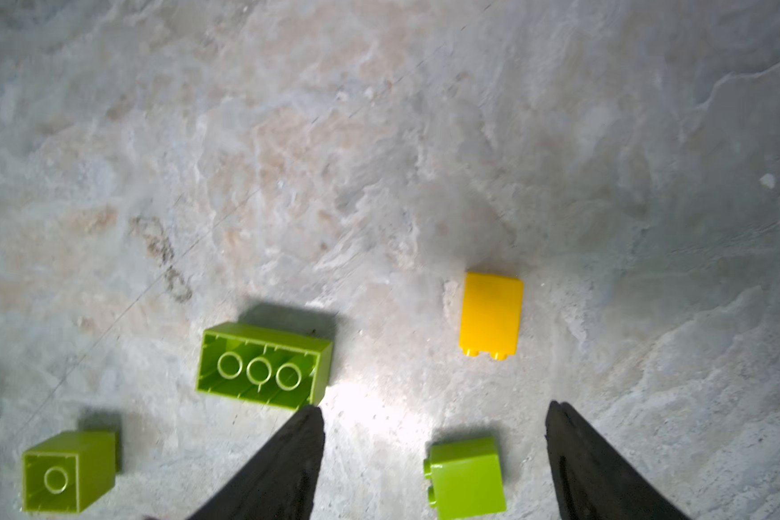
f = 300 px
### Suppose the picture is rotated 180 degrees. Which side of the gripper would the lime green lego brick @ [264, 366] then be on, left or right?
right

### To bring the lime green lego brick @ [264, 366] to the middle of the view, should the viewport pan right or left?
left

